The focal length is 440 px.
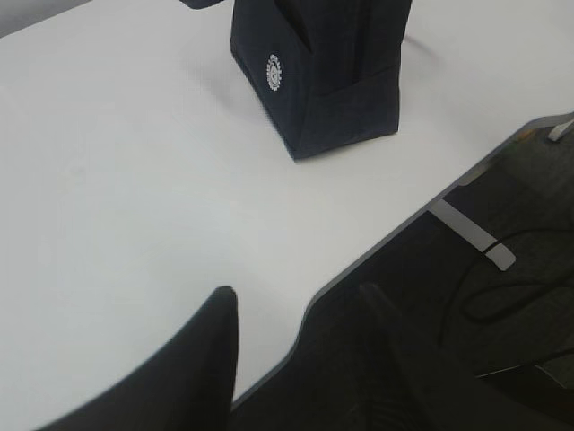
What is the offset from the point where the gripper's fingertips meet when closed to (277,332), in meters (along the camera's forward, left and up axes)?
(0.251, 0.011, -0.075)

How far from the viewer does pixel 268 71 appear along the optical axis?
18.37 inches

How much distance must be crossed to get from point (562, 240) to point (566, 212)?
10.0 cm

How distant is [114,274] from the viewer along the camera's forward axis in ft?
1.333

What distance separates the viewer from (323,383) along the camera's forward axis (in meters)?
1.043

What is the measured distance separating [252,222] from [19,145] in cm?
29.0

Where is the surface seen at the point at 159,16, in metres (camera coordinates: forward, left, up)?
(0.652, 0.187, 0.270)

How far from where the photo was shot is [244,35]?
507mm

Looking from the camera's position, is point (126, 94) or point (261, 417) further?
point (261, 417)

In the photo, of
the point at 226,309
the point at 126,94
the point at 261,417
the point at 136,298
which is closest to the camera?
the point at 226,309

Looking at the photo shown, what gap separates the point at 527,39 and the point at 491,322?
75.3 centimetres

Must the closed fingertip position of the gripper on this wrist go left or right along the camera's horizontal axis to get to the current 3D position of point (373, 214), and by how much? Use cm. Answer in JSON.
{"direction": "right", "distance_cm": 8.3}

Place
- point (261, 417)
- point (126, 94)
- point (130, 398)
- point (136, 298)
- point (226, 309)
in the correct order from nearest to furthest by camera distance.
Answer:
point (130, 398) < point (226, 309) < point (136, 298) < point (126, 94) < point (261, 417)

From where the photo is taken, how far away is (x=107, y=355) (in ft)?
1.191

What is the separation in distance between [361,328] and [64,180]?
1.478 ft

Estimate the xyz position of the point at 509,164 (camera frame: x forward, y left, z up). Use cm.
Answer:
(138.5, -69.4, 11.3)

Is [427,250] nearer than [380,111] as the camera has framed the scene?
No

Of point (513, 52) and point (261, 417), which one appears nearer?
point (513, 52)

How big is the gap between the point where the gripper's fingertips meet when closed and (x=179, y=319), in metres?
0.284

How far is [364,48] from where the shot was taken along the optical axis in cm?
38.7

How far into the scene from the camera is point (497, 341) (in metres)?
1.076

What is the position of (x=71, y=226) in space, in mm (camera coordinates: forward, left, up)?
(438, 213, -25)

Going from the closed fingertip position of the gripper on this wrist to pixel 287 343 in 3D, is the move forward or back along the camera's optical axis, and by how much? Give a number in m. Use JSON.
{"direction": "forward", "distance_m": 0.245}

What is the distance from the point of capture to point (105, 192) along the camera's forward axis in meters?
0.463

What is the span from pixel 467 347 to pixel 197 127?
2.915ft

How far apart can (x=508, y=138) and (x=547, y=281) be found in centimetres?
84.9

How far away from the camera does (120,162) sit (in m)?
0.486
